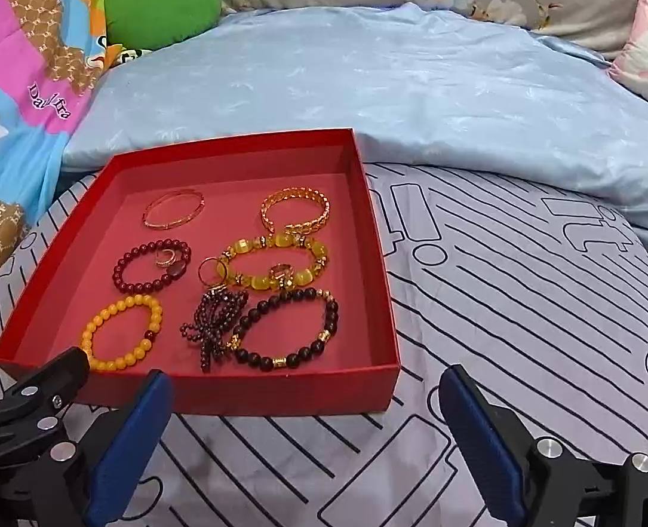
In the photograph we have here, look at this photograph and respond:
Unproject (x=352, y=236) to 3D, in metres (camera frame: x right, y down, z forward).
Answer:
(0.022, -0.021, 0.286)

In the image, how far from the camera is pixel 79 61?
49.6 centimetres

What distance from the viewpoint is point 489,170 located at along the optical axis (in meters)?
0.337

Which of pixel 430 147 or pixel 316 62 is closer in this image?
pixel 430 147

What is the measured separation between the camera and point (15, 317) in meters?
0.181

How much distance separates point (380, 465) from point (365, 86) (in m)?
0.428

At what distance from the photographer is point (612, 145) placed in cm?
35.5

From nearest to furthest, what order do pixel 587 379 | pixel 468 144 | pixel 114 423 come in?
pixel 114 423
pixel 587 379
pixel 468 144

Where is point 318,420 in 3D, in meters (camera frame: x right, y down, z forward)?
(-0.002, 0.084, 0.185)

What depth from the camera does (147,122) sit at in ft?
1.274

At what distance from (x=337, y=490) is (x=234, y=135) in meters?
0.324

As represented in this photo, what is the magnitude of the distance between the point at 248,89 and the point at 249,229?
252 mm

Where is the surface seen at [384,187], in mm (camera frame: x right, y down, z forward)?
(55, -69, 330)

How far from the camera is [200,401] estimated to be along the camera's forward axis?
171 mm

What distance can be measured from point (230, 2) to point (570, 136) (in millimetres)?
993

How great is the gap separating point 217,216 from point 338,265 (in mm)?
122

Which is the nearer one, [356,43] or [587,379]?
[587,379]

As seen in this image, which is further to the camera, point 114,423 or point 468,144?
point 468,144

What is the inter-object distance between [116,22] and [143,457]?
998mm

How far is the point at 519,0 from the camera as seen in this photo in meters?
0.741

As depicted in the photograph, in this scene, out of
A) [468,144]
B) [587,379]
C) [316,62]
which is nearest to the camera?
[587,379]

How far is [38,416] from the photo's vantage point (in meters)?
0.086

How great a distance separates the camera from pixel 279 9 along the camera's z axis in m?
0.895
